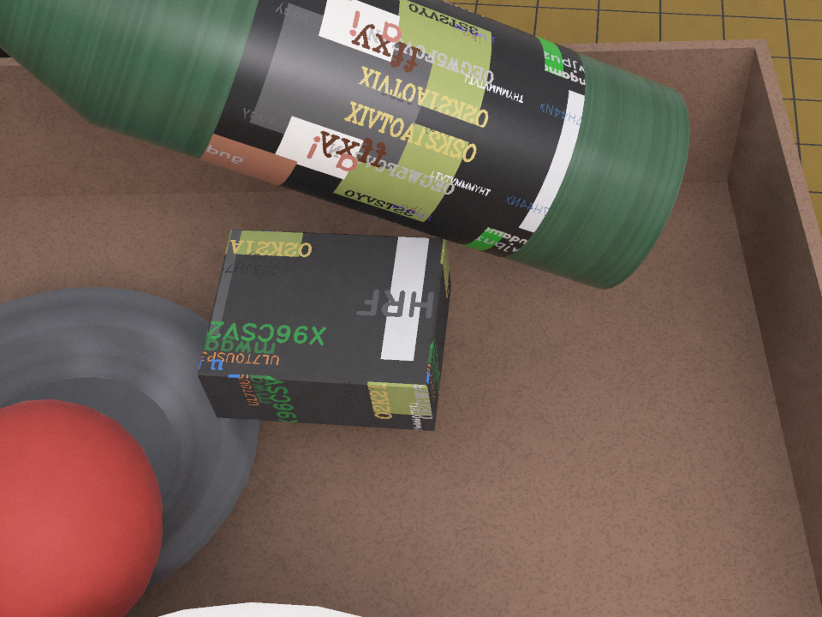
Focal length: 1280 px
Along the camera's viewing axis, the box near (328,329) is 43.6 cm out.
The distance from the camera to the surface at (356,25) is 39.5 cm.
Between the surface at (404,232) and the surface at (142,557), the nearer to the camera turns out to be the surface at (142,557).
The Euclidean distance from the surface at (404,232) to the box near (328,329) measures 11.5 cm.
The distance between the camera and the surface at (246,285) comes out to 44.9 cm.
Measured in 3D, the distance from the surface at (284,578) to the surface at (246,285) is 10.2 cm.
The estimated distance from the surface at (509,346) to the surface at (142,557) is 17.9 cm.
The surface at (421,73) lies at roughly 39.9 cm from the camera.
